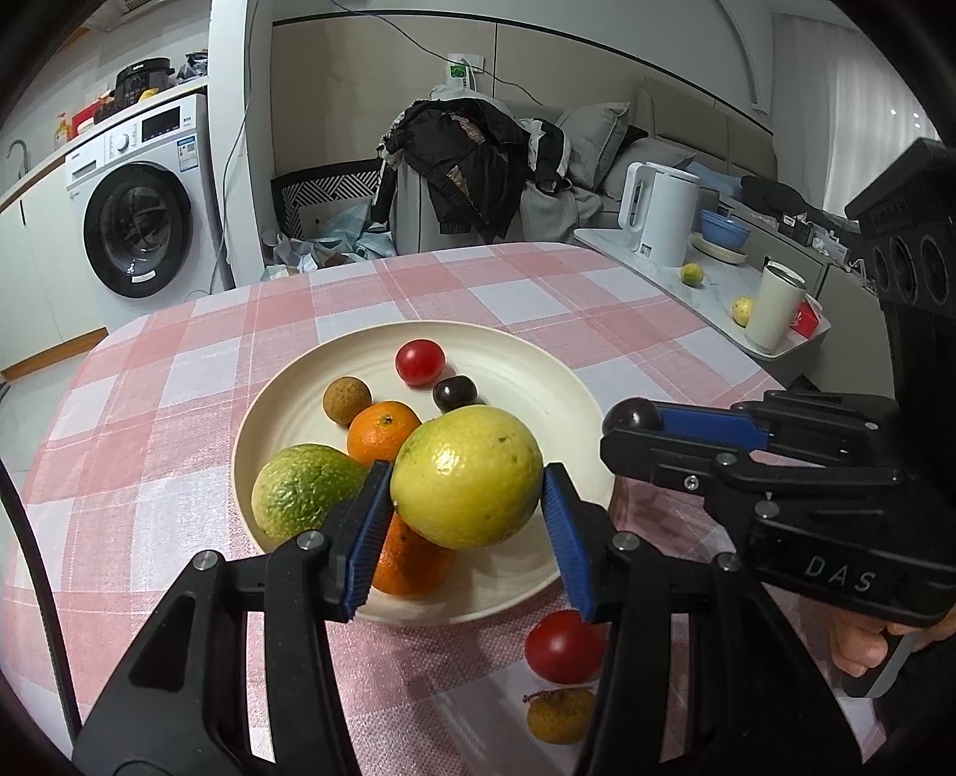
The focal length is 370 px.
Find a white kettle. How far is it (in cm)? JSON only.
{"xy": [658, 206], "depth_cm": 64.7}
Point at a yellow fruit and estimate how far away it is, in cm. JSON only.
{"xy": [466, 478], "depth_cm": 9.0}
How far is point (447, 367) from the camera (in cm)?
24.6
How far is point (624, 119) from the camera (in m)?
1.08
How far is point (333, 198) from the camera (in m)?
1.44
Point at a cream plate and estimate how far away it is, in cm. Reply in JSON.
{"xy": [519, 378], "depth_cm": 23.5}
